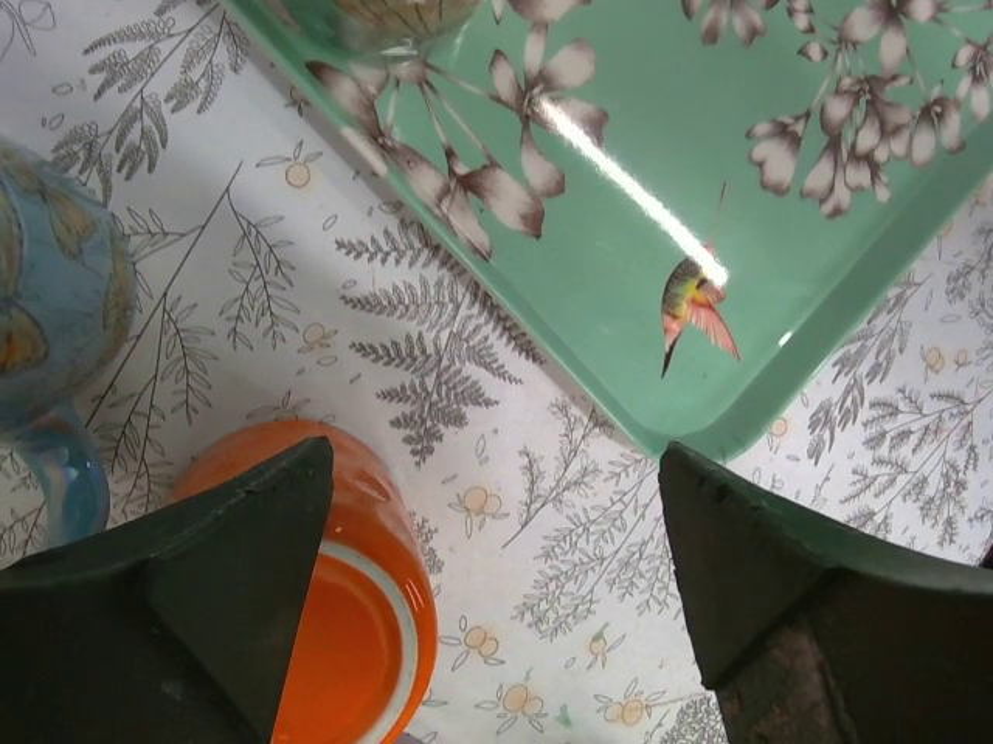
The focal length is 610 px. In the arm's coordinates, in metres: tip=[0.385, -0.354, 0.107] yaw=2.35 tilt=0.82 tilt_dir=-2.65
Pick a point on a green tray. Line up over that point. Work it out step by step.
Green tray: at (570, 179)
Spot straight below the gripper: (425, 407)
Offset right in the picture ≈ 0.056 m
Offset up in the picture ≈ 0.089 m
Picture right, in the arm's axes = (cos(yaw), sin(yaw)) = (cos(2.35), sin(2.35)) = (-0.703, 0.711)
Picture up, in the arm's axes = (-sin(yaw), cos(yaw)) = (-0.711, -0.703)
Move = offset right × picture right + offset up × picture up = 0.056 × (-0.703, 0.711) + 0.089 × (-0.711, -0.703) = (-0.103, -0.023) m
Goal = tip + move = (0.385, -0.354) + (-0.103, -0.023) = (0.282, -0.377) m
Length of the move = √((-0.103)² + (-0.023)²) = 0.106 m
Already lined up (within 0.02 m)? 0.106 ≥ 0.02, so no
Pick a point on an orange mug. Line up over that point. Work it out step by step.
Orange mug: at (366, 634)
Spot straight below the gripper: (425, 407)
Offset right in the picture ≈ -0.030 m
Offset up in the picture ≈ -0.045 m
Picture right, in the arm's axes = (cos(yaw), sin(yaw)) = (cos(2.35), sin(2.35)) = (-0.703, 0.711)
Picture up, in the arm's axes = (-sin(yaw), cos(yaw)) = (-0.711, -0.703)
Move = offset right × picture right + offset up × picture up = -0.030 × (-0.703, 0.711) + (-0.045) × (-0.711, -0.703) = (0.053, 0.010) m
Goal = tip + move = (0.385, -0.354) + (0.053, 0.010) = (0.438, -0.344) m
Length of the move = √(0.053² + 0.010²) = 0.054 m
Already lined up (within 0.02 m)? 0.054 ≥ 0.02, so no
